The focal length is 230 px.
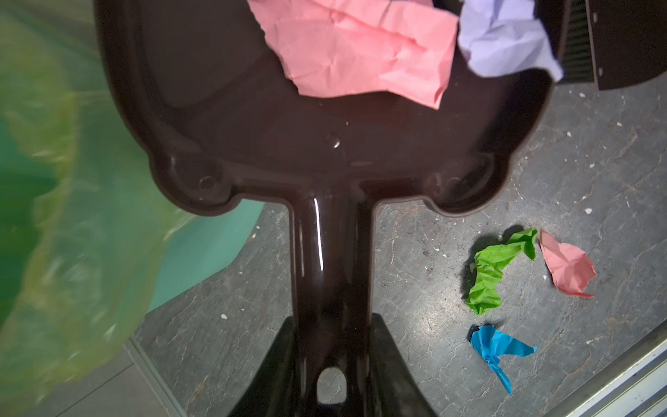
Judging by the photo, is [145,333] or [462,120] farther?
[145,333]

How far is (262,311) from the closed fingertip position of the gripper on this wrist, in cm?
31.1

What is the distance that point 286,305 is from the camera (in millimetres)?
357

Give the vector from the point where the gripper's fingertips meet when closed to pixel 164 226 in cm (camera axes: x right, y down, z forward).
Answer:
(-11.4, -3.3, 6.4)

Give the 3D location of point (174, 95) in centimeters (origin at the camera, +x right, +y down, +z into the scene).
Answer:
(-6.0, -3.6, 8.8)

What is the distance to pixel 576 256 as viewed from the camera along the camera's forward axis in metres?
0.299

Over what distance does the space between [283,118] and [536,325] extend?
414mm

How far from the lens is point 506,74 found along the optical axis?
0.083m

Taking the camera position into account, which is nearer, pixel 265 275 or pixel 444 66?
pixel 444 66

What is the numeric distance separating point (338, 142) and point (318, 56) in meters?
0.028

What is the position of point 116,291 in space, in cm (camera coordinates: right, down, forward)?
(-12.4, 5.0, 13.3)

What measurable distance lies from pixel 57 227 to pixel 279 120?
0.347ft

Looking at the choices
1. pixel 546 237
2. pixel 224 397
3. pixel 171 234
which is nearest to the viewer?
pixel 171 234

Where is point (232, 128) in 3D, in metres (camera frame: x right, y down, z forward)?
(-0.038, -0.025, 0.089)

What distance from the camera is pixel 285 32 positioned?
0.081 meters

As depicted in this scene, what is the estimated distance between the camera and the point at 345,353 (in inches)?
2.85

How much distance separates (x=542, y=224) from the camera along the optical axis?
0.314m

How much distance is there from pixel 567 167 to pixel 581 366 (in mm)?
245

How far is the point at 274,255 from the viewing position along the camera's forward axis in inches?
14.22

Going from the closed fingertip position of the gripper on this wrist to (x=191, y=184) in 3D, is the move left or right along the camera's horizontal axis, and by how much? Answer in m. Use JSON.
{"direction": "left", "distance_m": 0.049}

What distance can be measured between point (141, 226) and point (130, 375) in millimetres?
481

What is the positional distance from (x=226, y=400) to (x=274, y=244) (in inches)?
9.65

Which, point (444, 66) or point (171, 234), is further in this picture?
point (171, 234)

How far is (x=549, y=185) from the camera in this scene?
31.3 cm

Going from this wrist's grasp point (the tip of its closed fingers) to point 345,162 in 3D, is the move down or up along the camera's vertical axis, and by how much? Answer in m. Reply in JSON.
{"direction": "up", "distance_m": 0.063}

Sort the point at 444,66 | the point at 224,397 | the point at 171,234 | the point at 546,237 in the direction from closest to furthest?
the point at 444,66
the point at 171,234
the point at 546,237
the point at 224,397

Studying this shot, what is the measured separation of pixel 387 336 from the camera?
0.221 feet
